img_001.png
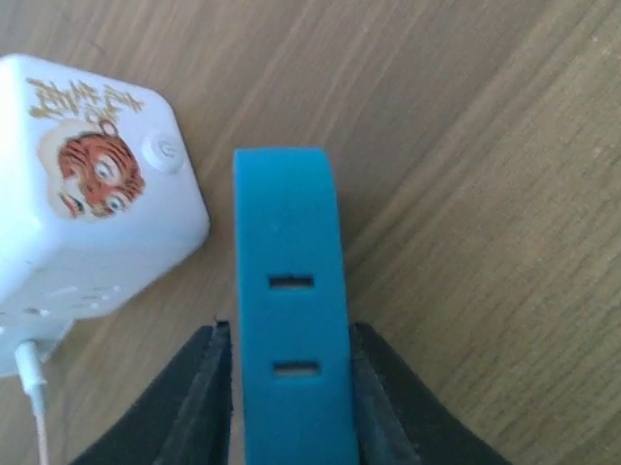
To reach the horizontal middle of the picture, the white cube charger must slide right.
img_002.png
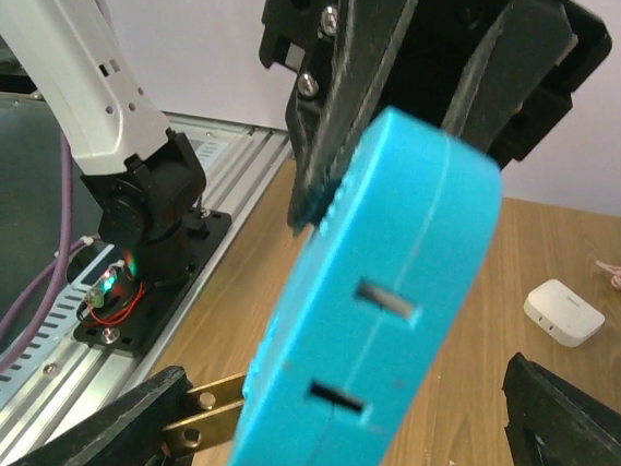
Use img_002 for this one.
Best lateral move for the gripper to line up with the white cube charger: right.
